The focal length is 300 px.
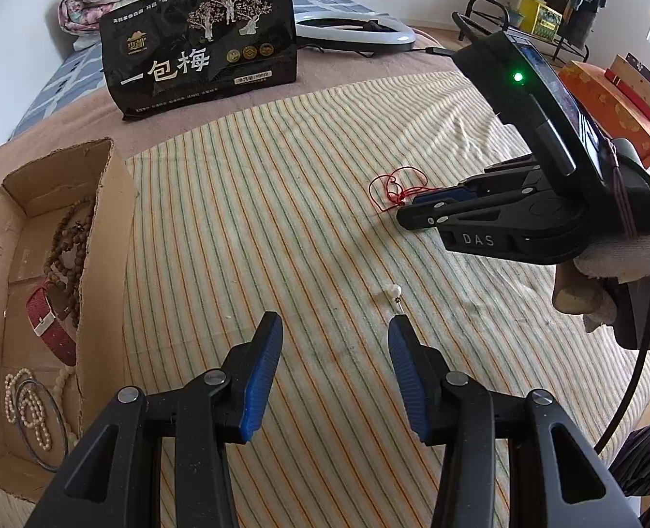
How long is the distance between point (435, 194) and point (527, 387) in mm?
162

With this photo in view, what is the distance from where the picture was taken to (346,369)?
172 mm

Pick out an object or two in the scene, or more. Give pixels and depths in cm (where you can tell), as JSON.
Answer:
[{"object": "pearl strand", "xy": [28, 404]}, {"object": "red strap", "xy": [49, 323]}, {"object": "cardboard box", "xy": [104, 211], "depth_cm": 15.5}, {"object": "small pearl earring", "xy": [394, 291], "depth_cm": 19.1}]

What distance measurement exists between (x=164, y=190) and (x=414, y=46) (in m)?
0.495

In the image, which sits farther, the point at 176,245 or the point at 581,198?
the point at 176,245

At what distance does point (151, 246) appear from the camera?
20.2 centimetres

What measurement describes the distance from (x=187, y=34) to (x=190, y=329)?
31.7 cm

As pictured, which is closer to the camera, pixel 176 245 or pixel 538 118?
pixel 538 118

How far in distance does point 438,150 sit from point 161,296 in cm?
27.9

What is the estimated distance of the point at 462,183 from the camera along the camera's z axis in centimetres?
19.8

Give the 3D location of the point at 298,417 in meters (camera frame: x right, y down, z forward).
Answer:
(-0.016, 0.089, 0.156)

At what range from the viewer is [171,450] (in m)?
0.138

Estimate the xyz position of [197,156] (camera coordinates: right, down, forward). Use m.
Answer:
(-0.120, -0.099, 0.249)

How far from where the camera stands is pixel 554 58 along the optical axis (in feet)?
5.406

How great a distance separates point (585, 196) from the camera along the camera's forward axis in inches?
3.41

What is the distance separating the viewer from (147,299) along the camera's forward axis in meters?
0.182

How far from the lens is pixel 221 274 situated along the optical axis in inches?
7.69

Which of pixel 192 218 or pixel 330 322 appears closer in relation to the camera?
pixel 330 322
